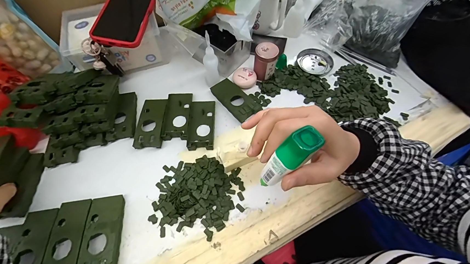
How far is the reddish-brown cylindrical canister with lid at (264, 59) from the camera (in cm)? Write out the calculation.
Endpoints: (268, 42), (261, 81)
Real span ≈ 8.1 cm
Span in pixels = √((268 − 261)² + (81 − 42)²) = 40 px
Focal length ≈ 200 px
Depth = focal length × real span ÷ span in pixels = 200 × 8.1 ÷ 40 = 40.5 cm
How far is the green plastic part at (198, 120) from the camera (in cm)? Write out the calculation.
Endpoints: (196, 101), (195, 150)
Real span ≈ 9.1 cm
Span in pixels = √((196 − 195)² + (150 − 101)²) = 49 px
Depth = focal length × real span ÷ span in pixels = 200 × 9.1 ÷ 49 = 37.1 cm
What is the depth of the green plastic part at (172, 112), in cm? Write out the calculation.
Endpoints: (177, 93), (170, 139)
Real span ≈ 8.9 cm
Span in pixels = √((177 − 170)² + (139 − 93)²) = 47 px
Depth = focal length × real span ÷ span in pixels = 200 × 8.9 ÷ 47 = 37.9 cm
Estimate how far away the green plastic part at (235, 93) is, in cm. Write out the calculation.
Endpoints: (219, 82), (251, 115)
Real span ≈ 9.3 cm
Span in pixels = √((251 − 219)² + (115 − 82)²) = 46 px
Depth = focal length × real span ÷ span in pixels = 200 × 9.3 ÷ 46 = 40.4 cm
